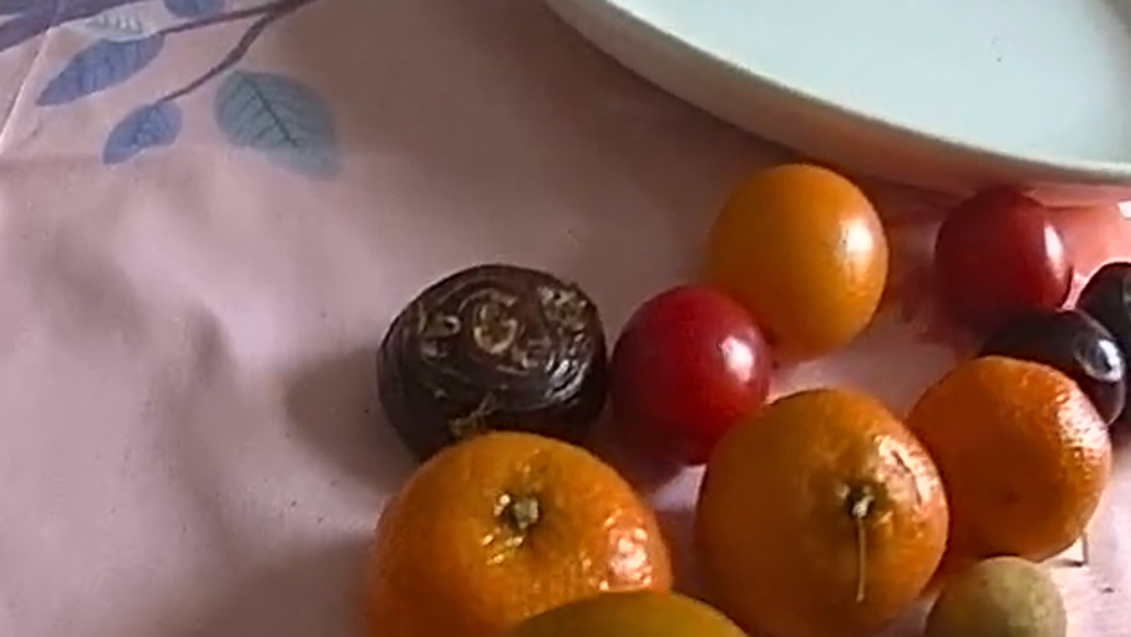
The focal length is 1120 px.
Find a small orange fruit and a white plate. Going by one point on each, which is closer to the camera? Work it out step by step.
Small orange fruit: pixel (514, 525), depth ≈ 15.3 cm
White plate: pixel (1057, 37), depth ≈ 31.0 cm
Compare the depths: 15.3 < 31.0
Closer to the camera: small orange fruit
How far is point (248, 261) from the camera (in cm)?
21.6
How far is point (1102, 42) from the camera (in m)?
0.314
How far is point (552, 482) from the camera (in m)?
0.158
